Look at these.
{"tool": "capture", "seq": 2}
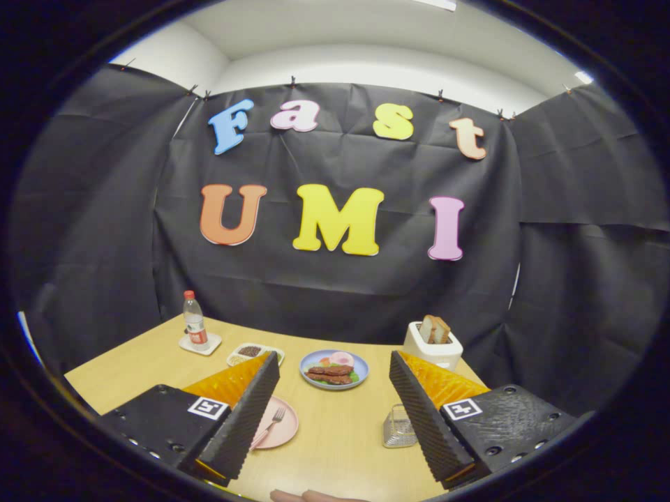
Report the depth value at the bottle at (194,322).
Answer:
54.7 centimetres
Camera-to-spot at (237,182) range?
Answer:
91.6 centimetres
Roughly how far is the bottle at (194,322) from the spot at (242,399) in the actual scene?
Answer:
63.3 centimetres
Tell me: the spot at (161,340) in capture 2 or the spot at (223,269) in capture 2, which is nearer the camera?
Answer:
the spot at (161,340) in capture 2
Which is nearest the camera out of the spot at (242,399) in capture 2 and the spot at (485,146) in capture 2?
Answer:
the spot at (242,399) in capture 2
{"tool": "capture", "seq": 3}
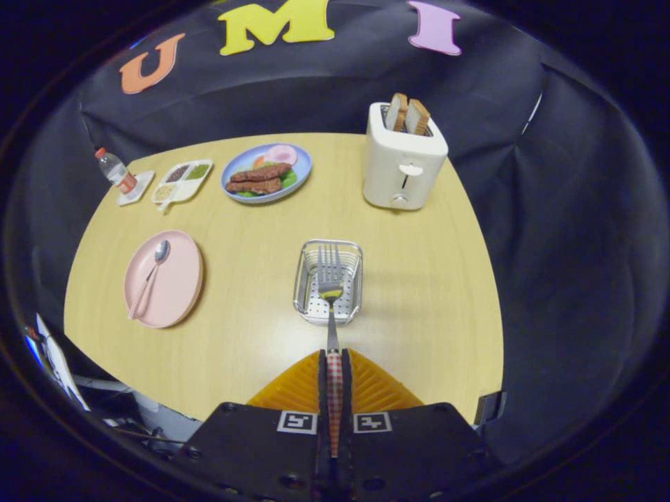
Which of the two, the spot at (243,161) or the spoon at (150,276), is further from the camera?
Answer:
the spot at (243,161)
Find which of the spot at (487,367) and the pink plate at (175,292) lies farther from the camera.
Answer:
the pink plate at (175,292)
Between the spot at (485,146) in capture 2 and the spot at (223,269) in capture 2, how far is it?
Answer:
144.8 centimetres
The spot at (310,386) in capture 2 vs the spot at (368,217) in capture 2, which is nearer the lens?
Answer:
the spot at (310,386) in capture 2
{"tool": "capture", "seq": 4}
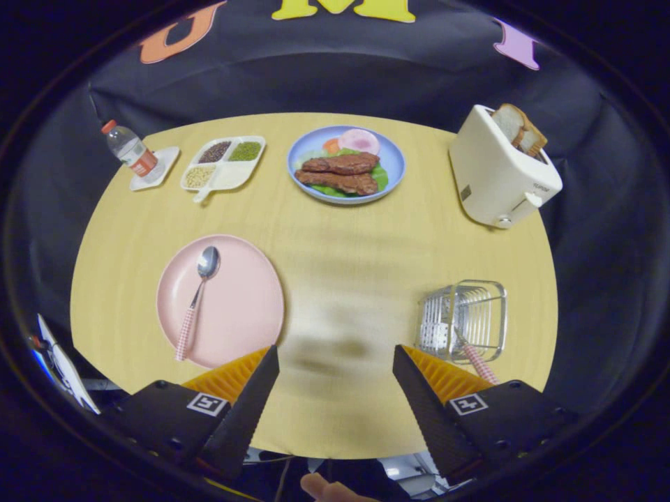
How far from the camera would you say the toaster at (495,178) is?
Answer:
24.4 centimetres
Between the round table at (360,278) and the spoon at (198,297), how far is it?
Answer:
24.7 centimetres
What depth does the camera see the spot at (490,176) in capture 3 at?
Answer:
71.4 centimetres
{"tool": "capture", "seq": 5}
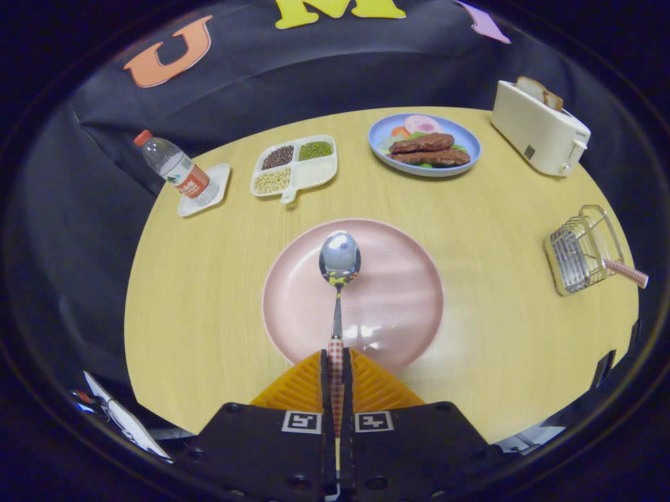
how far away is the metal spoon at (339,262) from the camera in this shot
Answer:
20.0 centimetres
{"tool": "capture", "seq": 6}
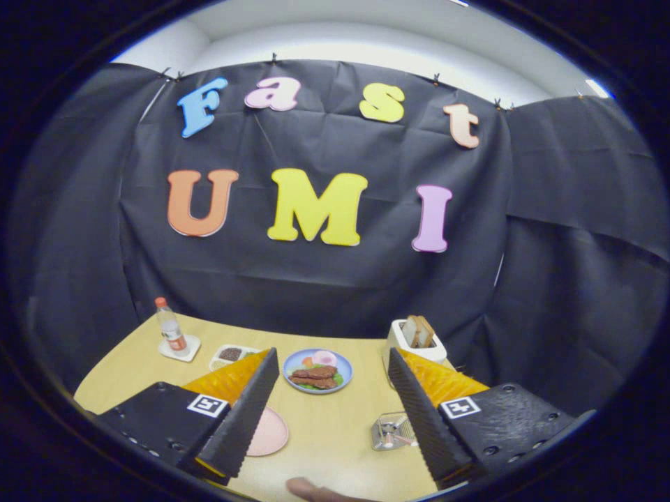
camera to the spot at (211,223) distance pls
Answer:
79.1 centimetres
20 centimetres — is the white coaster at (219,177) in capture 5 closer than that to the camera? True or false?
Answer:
false
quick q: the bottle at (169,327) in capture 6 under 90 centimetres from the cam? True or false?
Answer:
true
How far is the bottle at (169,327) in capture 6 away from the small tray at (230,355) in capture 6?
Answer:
21.2 centimetres
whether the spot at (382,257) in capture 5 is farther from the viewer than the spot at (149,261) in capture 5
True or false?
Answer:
false
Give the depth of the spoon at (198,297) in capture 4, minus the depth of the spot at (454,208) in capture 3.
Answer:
-14.8 centimetres
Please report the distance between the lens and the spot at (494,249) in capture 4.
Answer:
32.6 centimetres
